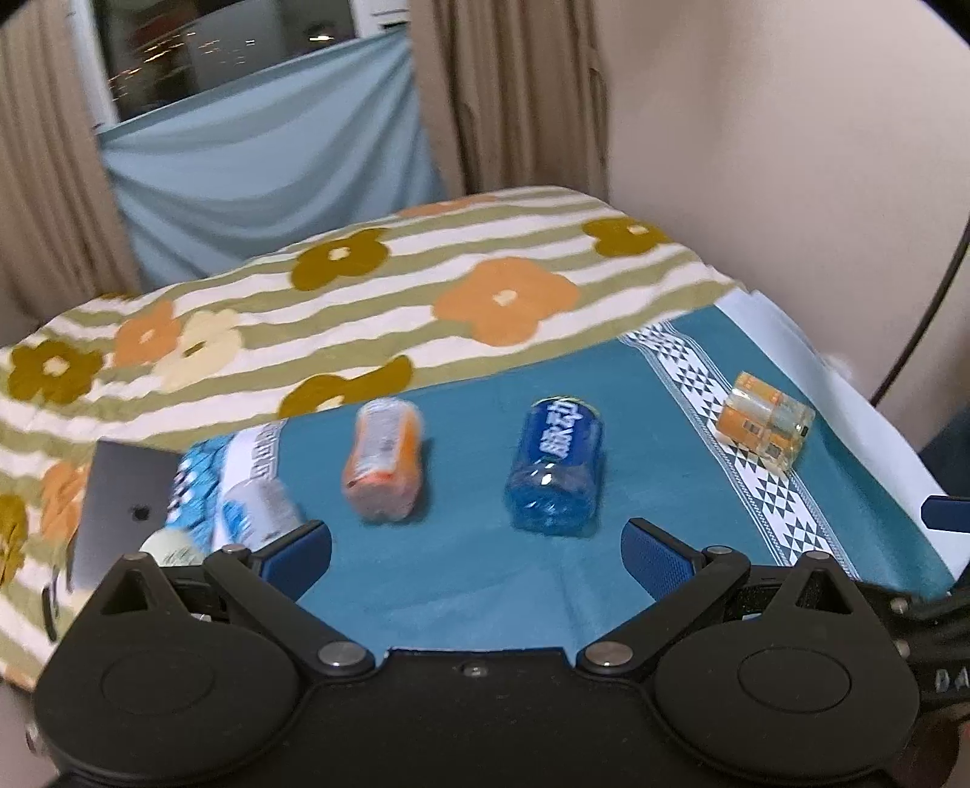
need distance the flowered bedspread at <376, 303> to the orange label at <757, 430>
(in cm) No need to be exact.
78
check: width of the blue cup at <555, 467> < 11 cm? Write 1 for yes and 0 for no.
1
Find which of the grey laptop and the green-labelled cup at <173, 549> lies farther from the camera.
grey laptop
Need depth of the teal cloth from the camera. (in cm) No need to be exact.
32
I want to know how far the flowered bedspread is from the camera. (in cm) No need to be exact.
91
